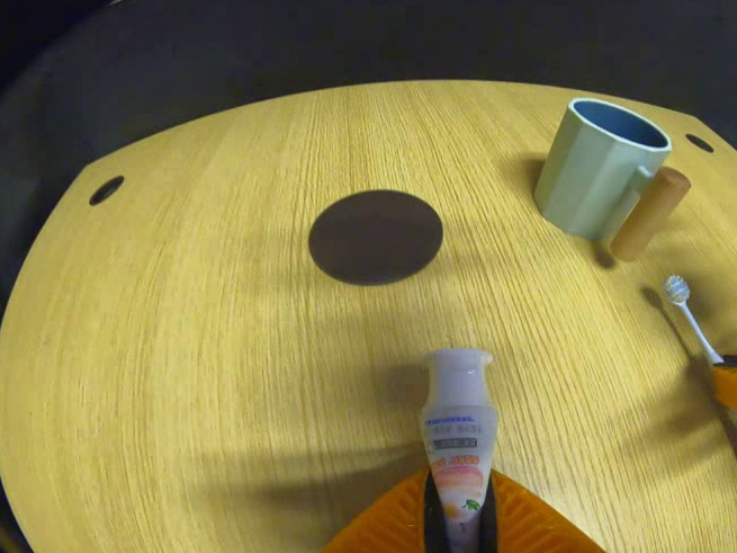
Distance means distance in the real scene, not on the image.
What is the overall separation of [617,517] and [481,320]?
16.3 cm

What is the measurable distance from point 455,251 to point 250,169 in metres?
0.24

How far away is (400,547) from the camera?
0.07 m

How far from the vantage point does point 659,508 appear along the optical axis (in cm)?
11.3

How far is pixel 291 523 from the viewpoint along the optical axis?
0.495 feet

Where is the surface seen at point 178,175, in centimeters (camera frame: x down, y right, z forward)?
(-14.3, -23.4, 37.4)

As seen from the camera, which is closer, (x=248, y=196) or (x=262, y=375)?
(x=262, y=375)

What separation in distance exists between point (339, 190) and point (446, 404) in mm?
232

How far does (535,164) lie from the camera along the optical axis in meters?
0.30

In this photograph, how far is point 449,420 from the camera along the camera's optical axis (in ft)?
0.38

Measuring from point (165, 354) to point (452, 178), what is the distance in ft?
0.91

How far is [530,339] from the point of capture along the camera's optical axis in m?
0.20

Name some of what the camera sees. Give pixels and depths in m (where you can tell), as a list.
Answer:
- toothbrush (708, 349)
- dark round coaster (375, 237)
- cup (598, 169)
- white toothpaste tube (457, 422): 0.115 m
- wooden table (190, 366): 0.219 m

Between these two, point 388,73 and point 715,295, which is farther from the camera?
point 388,73

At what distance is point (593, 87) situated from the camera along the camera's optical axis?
0.43 meters

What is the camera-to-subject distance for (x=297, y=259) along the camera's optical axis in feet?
0.85

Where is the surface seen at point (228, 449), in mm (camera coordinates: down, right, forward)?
(110, -91, 182)

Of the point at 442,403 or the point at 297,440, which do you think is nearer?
the point at 442,403
